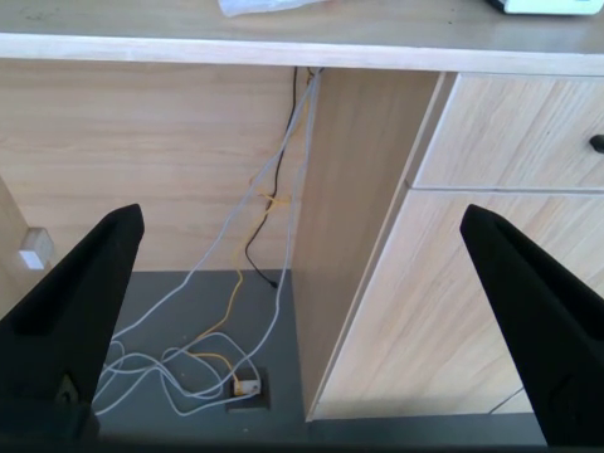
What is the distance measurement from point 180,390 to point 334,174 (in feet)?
2.449

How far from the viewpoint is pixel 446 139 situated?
394 millimetres

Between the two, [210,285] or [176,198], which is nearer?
[176,198]

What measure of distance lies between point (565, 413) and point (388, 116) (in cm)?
43.8

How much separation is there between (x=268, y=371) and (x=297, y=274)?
0.924 feet

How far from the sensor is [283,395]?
1124 millimetres

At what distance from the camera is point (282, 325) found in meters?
1.245

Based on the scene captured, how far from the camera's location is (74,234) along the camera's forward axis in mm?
1180

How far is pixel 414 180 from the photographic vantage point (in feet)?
1.414

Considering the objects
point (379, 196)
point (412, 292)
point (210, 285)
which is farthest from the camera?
point (210, 285)

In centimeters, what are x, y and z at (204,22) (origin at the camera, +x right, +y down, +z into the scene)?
(-7.5, -15.7, 32.1)

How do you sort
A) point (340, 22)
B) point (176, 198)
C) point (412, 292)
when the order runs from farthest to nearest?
point (176, 198)
point (412, 292)
point (340, 22)

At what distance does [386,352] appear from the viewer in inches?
29.09

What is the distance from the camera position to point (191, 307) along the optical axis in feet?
4.114

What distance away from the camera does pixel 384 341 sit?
70.7 centimetres

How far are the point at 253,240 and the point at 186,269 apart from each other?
25.8cm

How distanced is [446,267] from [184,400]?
0.840 metres

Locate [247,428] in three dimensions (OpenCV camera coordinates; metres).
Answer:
(-0.142, 0.524, 1.066)

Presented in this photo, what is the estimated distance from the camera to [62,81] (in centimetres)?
85.4

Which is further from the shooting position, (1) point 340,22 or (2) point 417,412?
(2) point 417,412

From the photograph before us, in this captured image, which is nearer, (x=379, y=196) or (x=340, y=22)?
(x=340, y=22)

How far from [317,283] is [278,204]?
33.0cm

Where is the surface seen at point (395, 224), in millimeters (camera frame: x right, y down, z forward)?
(105, -1, 481)
